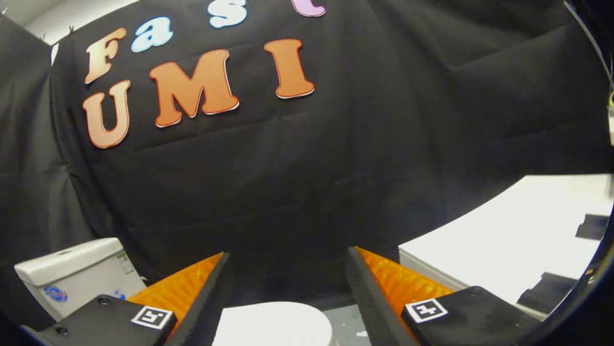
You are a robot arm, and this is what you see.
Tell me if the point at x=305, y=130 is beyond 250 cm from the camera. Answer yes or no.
No

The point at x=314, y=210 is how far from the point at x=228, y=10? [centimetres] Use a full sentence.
The 3D distance between the point at x=228, y=10 and the point at x=314, y=210 comes to 125.8 cm.

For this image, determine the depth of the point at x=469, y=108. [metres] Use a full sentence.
The z-distance from the camera to the point at x=469, y=108 is 0.880 m.

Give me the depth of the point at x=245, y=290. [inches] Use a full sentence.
Looking through the camera, the point at x=245, y=290 is about 42.8 in away.

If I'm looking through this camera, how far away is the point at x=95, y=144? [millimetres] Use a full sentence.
The z-distance from the camera to the point at x=95, y=144 is 899 mm.

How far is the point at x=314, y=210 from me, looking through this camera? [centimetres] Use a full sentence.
The point at x=314, y=210 has a depth from the camera of 108.1 cm.

